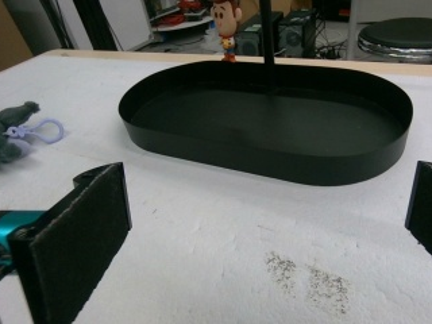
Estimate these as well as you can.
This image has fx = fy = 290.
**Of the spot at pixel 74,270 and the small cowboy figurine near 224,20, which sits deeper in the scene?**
The farther one is the small cowboy figurine near 224,20.

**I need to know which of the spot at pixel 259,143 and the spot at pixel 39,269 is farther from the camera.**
The spot at pixel 259,143 is deeper.

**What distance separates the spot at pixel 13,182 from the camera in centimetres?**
About 29.9cm.

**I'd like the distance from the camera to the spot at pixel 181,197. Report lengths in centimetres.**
24.2cm from the camera.

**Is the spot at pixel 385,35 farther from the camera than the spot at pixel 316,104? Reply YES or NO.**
YES

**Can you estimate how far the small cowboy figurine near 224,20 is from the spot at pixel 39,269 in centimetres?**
About 26.8cm apart.

